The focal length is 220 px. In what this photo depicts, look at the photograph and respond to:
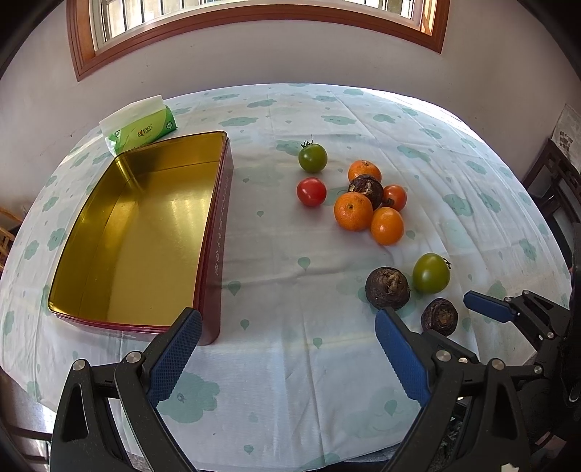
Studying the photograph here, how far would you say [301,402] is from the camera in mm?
135

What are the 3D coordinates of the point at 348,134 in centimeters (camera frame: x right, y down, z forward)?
(10.0, -19.1, 33.7)

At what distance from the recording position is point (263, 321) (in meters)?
0.170

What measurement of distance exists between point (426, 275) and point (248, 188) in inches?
8.20

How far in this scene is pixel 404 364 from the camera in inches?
2.88

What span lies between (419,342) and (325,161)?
23.3 centimetres

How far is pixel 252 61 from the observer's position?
1.937 feet

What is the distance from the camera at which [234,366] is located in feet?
0.488

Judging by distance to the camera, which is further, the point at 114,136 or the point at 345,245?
the point at 114,136

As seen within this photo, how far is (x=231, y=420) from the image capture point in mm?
124

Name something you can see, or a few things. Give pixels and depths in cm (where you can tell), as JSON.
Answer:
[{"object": "wood-framed window", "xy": [254, 12]}, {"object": "tin", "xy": [137, 232], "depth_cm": 21.6}]

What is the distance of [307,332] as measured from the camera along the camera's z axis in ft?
0.543

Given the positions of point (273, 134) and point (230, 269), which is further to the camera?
point (273, 134)

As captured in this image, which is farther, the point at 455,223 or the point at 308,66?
the point at 308,66

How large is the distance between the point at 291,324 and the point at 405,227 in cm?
16.3

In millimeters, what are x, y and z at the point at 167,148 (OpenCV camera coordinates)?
(-164, -132, 249)

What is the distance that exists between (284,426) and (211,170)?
0.961ft

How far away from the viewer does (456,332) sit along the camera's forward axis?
0.519 feet
